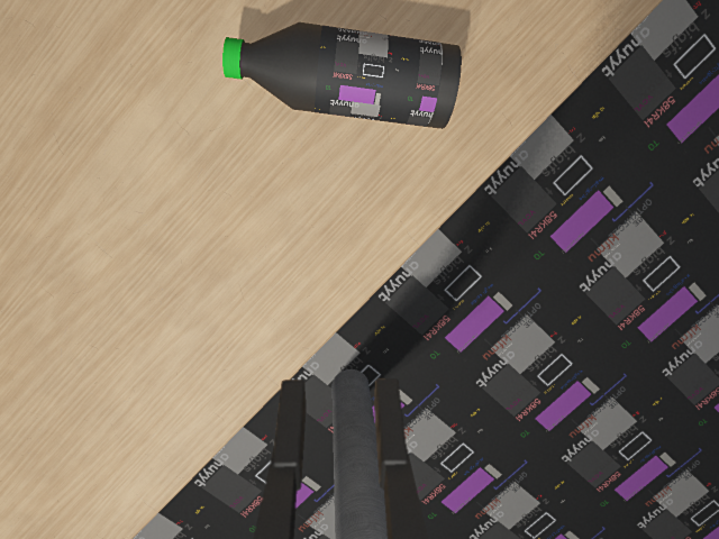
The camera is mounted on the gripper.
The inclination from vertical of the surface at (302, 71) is 80 deg.
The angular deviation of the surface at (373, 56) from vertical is 69 deg.
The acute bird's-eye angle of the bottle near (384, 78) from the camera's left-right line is 7 deg.
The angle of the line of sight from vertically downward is 17 deg.
